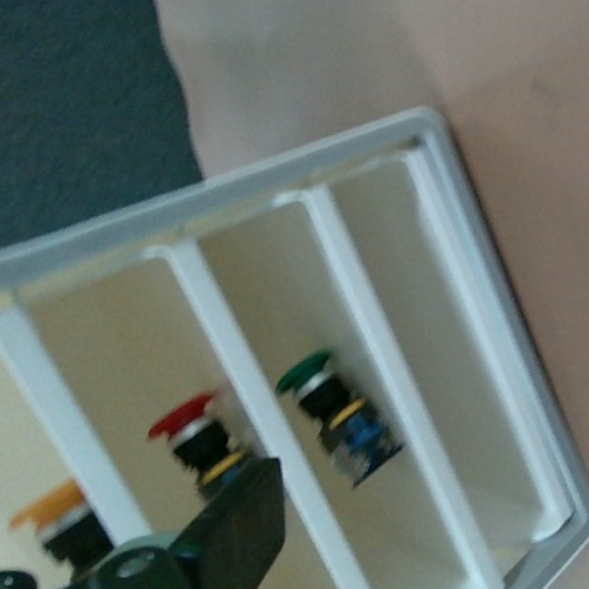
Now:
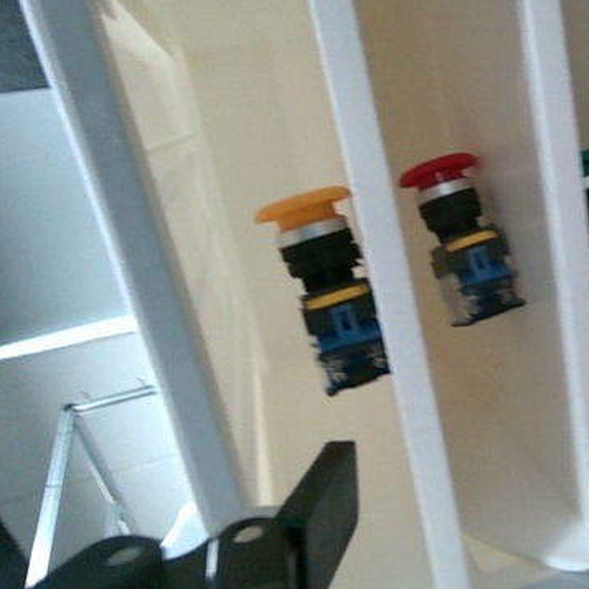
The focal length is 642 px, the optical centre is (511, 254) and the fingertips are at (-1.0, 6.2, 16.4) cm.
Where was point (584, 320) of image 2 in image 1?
[316, 508]
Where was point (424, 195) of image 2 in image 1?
[175, 441]
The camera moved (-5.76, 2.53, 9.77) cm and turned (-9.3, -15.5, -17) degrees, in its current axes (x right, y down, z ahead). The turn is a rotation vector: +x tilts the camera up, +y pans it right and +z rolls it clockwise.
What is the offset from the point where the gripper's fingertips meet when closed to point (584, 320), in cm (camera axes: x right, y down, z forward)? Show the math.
Same point in image 1: (316, 508)
Lens distortion: small
Corrected for the turn = (316, 508) rotated by (9.3, 15.5, 17) degrees = (453, 348)
Shift in x = 453 - 584 = -131 px
Pixels from centre = 453 - 511 = -58 px
Depth = (focal length * move right - pixels from centre * move ahead) / shift = (642 * (-5.76) - (-58) * 9.77) / (-131) = (-3697.92 - (-566.66)) / (-131) = -3131.26 / (-131) = 23.9 cm
Right of the camera = (x - centre x) * depth / focal length = (584 - 511) * 23.9 / 642 = 2.7 cm
Down from the camera = (y - centre y) * depth / focal length = (320 - 254) * 23.9 / 642 = 2.5 cm
From the fingertips = (right, down, depth) - fingertips = (2.7, 2.5, 23.9) - (-1.0, 6.2, 16.4) = (3.7, -3.7, 7.5) cm
Between the fingers? no
